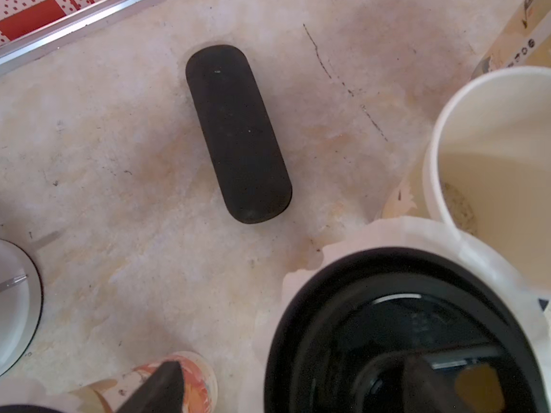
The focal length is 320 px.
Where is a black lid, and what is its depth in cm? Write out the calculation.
Position in the image: (392, 305)
Opposite edges: (266, 374), (533, 357)
Apparent size = sqrt((533 - 266)**2 + (374 - 357)**2) = 268 px
True size ~ 8.0 cm
Distance = focal length * true size / apparent size = 320 * 8.0 / 268 = 9.6 cm
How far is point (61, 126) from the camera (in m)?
0.32
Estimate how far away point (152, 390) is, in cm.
8.0
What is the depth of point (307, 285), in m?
0.11
